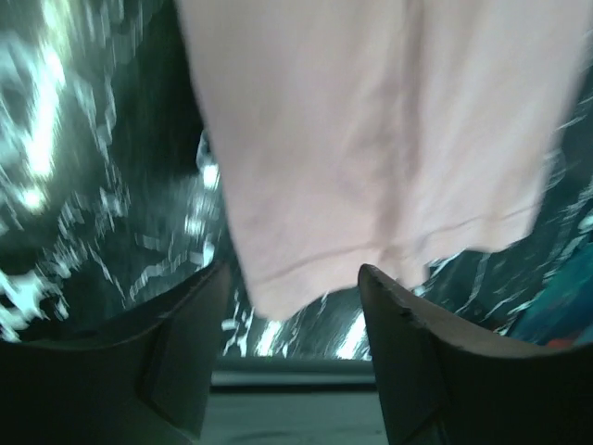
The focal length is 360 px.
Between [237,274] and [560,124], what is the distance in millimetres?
246

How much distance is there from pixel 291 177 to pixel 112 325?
0.454ft

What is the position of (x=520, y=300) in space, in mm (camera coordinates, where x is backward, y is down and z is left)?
(-349, 73, -217)

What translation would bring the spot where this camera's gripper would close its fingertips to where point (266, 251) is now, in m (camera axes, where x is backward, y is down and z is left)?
(-0.075, -0.003, 0.018)

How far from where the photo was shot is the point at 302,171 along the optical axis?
20.6 cm

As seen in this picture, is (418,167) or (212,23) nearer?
(212,23)

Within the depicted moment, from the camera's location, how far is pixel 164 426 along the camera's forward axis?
0.277 feet

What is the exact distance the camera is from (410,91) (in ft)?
0.66

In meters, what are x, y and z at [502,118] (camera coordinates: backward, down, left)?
(-0.228, -0.069, -0.130)

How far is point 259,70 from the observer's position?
17.2 cm

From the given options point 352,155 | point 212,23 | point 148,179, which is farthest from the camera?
point 352,155

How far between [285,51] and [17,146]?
12.7 cm

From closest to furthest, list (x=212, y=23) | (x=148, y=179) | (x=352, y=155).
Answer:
(x=212, y=23) < (x=148, y=179) < (x=352, y=155)

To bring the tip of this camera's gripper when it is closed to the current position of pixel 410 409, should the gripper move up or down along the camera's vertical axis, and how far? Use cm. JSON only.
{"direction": "down", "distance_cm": 2.5}

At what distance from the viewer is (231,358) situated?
26.1 cm

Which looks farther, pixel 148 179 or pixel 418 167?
pixel 418 167

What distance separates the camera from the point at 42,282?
0.620ft

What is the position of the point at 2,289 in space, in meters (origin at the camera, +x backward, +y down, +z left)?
(-0.184, 0.033, 0.152)

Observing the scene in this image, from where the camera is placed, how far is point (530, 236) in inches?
11.99

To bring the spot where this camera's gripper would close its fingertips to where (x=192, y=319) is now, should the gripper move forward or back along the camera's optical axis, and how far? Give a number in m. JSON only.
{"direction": "back", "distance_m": 0.045}

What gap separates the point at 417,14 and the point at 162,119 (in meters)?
0.14

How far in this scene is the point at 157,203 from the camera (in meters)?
0.19

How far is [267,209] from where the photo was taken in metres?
0.21

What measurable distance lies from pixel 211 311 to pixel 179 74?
10.7 cm

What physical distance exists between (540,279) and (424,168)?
20.7cm

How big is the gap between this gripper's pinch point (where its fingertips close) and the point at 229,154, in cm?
7.6

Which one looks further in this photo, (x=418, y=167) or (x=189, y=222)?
(x=418, y=167)
